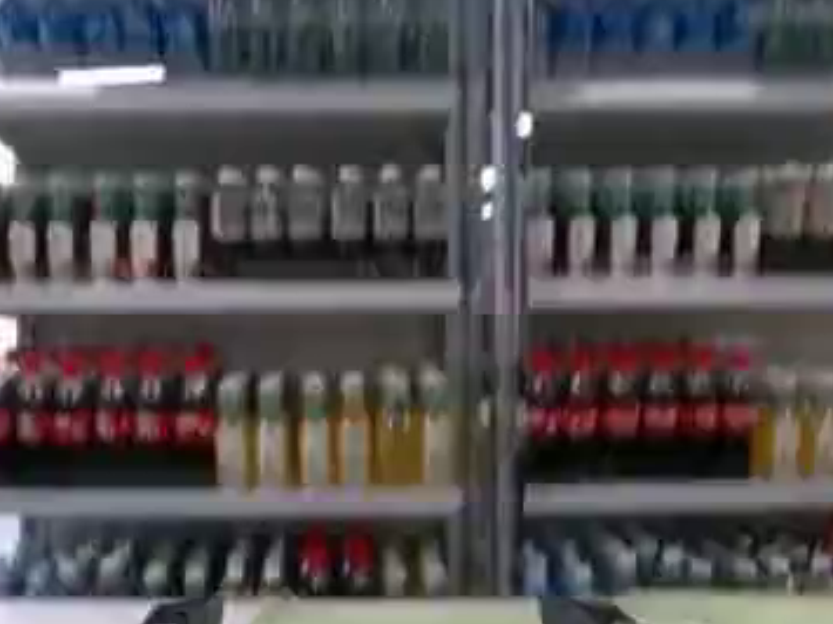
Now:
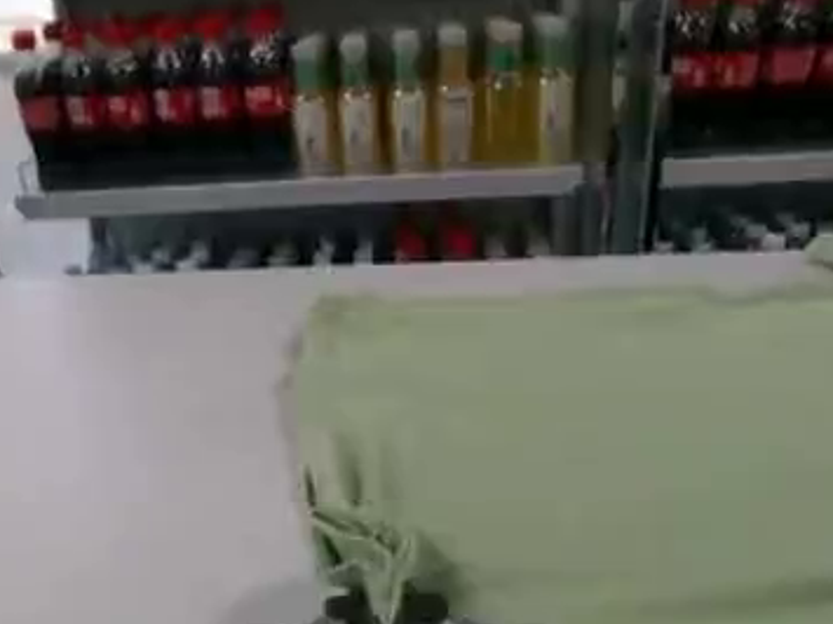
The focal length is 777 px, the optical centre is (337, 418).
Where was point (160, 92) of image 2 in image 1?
[101, 414]
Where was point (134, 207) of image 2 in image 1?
[67, 510]
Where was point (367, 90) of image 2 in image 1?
[280, 422]
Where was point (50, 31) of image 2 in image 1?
[11, 358]
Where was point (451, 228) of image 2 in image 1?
[353, 538]
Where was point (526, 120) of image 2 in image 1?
[414, 453]
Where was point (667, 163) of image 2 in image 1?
[530, 494]
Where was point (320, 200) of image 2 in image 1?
[237, 511]
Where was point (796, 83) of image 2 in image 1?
[627, 436]
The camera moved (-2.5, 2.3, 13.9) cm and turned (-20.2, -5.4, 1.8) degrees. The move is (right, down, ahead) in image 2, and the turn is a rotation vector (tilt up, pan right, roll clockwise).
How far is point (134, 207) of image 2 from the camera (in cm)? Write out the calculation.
In image 1: (67, 510)
Lens distortion: small
With the camera's turn undone = (67, 510) rotated by (20.2, 5.4, -1.8) degrees = (142, 241)
Shift in y = 241 - 207 = 34 px
Pixels from centre = 241 - 418 = -177 px
Depth = (focal length * move down - pixels from centre * move ahead) / shift = (777 * 2.3 - (-177) * 13.9) / 34 = (1787.1 - (-2460.3)) / 34 = 4247.4 / 34 = 124.9 cm
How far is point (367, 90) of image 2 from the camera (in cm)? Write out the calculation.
In image 1: (280, 422)
Lens distortion: small
With the camera's turn undone = (280, 422) rotated by (20.2, 5.4, -1.8) degrees = (348, 138)
Shift in y = 138 - 90 = 48 px
Pixels from centre = 138 - 418 = -280 px
Depth = (focal length * move down - pixels from centre * move ahead) / shift = (777 * 2.3 - (-280) * 13.9) / 48 = (1787.1 - (-3892)) / 48 = 5679.1 / 48 = 118.3 cm
